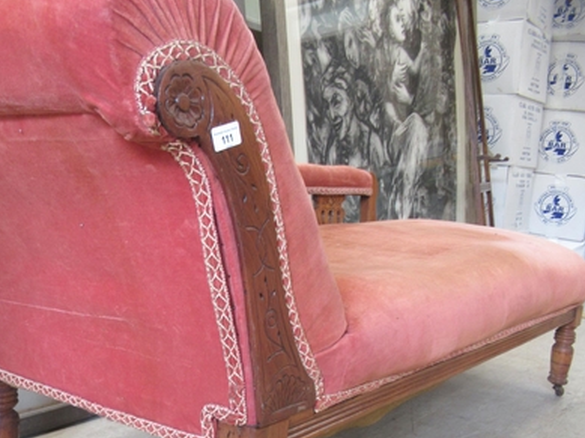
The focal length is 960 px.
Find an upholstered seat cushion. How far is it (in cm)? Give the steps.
Location: (436, 292)
Edges: (316, 355), (584, 262)
Size in pixels = √((584 - 316)² + (355 - 262)²) = 284 px
True size ≈ 75.0 cm
Distance = focal length · true size / size in pixels = 960 · 75.0 / 284 = 253.5 cm
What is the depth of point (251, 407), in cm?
194.4
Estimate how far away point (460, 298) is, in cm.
245.1
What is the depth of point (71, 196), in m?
1.995
